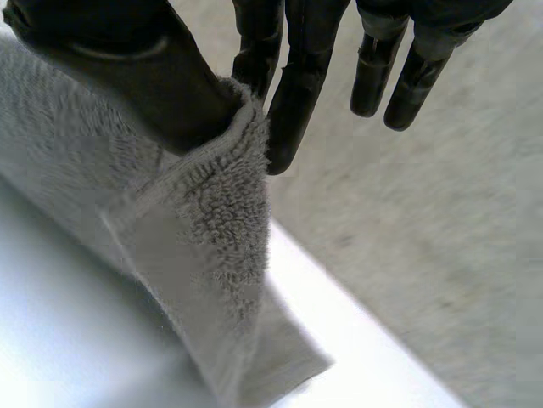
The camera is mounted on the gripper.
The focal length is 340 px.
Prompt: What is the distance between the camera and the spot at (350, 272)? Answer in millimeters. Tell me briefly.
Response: Seen from the camera, the spot at (350, 272) lies at a depth of 638 millimeters.

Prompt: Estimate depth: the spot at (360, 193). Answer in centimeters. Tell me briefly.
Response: The depth of the spot at (360, 193) is 63.4 centimeters.

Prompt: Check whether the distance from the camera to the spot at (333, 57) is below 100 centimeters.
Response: yes

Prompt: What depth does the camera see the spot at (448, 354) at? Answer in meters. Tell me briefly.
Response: The camera sees the spot at (448, 354) at a depth of 0.556 meters.

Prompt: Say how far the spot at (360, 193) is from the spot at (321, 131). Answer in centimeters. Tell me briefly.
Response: The estimated distance from the spot at (321, 131) to the spot at (360, 193) is 14.8 centimeters.

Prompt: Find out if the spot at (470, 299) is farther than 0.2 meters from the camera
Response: yes

